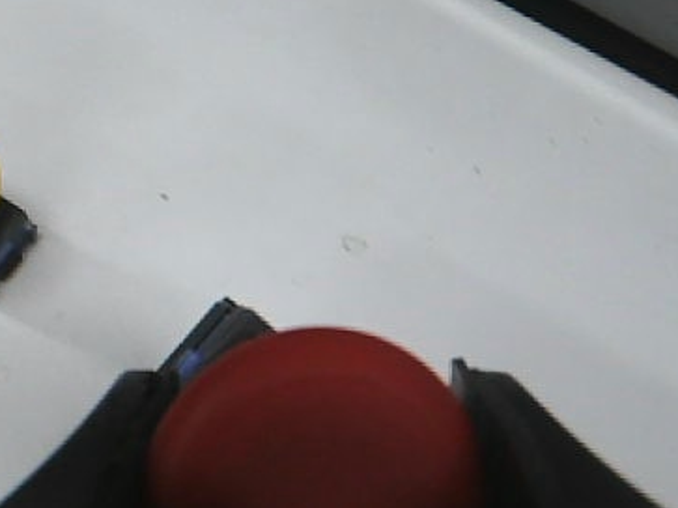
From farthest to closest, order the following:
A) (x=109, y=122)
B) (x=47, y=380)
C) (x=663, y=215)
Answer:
(x=663, y=215) > (x=109, y=122) > (x=47, y=380)

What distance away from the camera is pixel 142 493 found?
0.305 ft

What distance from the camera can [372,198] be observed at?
331 mm

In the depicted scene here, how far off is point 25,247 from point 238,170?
77mm

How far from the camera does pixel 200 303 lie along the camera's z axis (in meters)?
0.312

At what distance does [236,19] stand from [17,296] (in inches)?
4.96

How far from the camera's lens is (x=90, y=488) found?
0.084m

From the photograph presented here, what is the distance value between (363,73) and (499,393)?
0.820 feet

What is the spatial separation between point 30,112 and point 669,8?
0.740 ft

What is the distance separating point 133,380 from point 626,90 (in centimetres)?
29.5

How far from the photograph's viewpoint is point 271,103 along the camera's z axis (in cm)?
33.2

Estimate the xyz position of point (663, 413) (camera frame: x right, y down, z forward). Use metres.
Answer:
(0.115, 0.056, 0.335)

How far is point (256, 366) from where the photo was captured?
0.102 meters

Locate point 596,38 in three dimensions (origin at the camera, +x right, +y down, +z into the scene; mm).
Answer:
(99, -83, 357)

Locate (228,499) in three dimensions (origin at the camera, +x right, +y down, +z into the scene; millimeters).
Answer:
(-11, 25, 95)

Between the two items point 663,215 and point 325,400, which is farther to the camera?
point 663,215

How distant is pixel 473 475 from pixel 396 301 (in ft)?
0.735

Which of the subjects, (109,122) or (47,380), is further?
(109,122)

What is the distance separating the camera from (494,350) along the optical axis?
0.328 m

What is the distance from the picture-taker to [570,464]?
0.291 ft

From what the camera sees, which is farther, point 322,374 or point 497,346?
point 497,346

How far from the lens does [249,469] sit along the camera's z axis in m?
0.096

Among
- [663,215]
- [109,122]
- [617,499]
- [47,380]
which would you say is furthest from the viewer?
[663,215]
